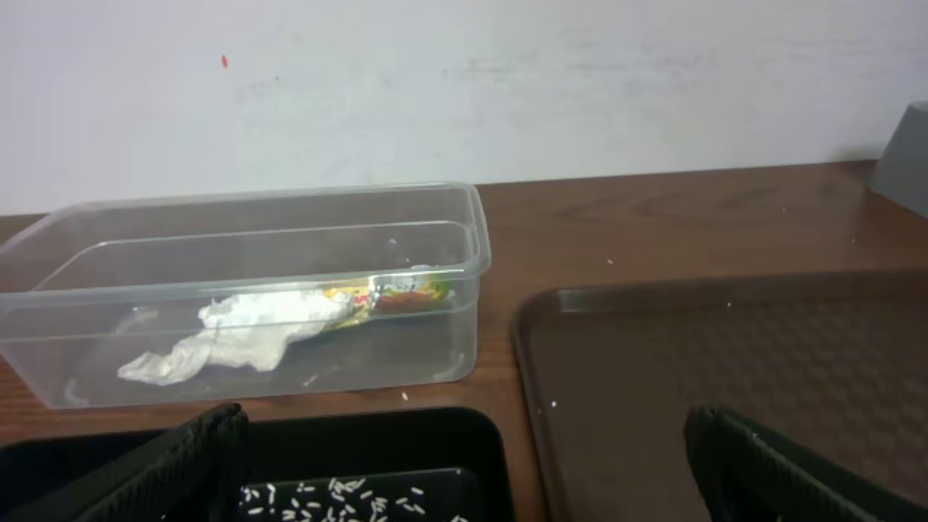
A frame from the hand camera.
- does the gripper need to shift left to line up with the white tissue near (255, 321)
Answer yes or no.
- yes
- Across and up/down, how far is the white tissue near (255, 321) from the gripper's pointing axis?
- left by 12.3 cm, down by 8.0 cm
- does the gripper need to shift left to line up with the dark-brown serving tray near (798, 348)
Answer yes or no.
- no
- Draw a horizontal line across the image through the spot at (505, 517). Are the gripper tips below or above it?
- above
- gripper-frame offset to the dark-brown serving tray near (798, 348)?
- right by 24.1 cm, down by 13.4 cm, forward by 20.7 cm
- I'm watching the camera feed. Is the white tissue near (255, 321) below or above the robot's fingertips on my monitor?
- above
